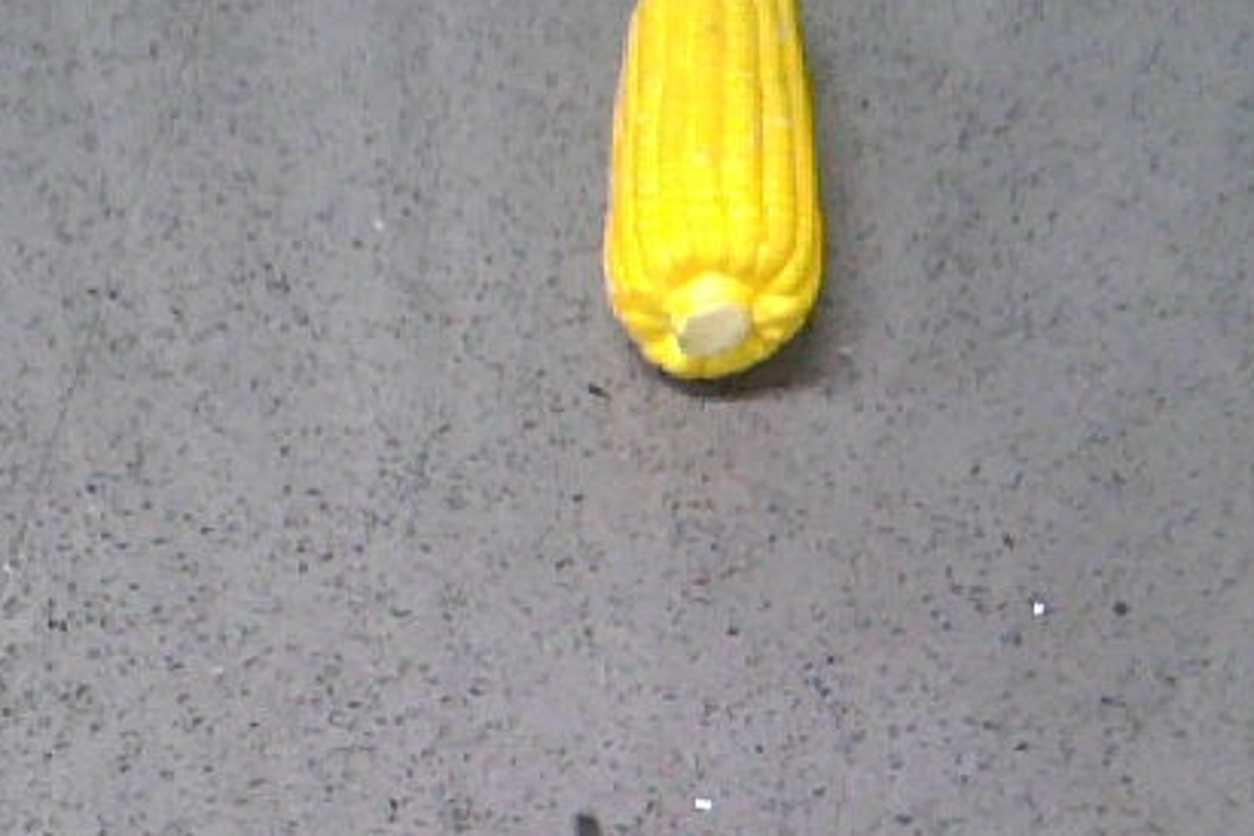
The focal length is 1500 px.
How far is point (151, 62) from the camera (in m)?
0.429
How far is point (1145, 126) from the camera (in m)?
0.418
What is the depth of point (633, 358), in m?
0.363
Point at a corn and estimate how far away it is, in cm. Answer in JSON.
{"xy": [718, 212], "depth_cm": 32.7}
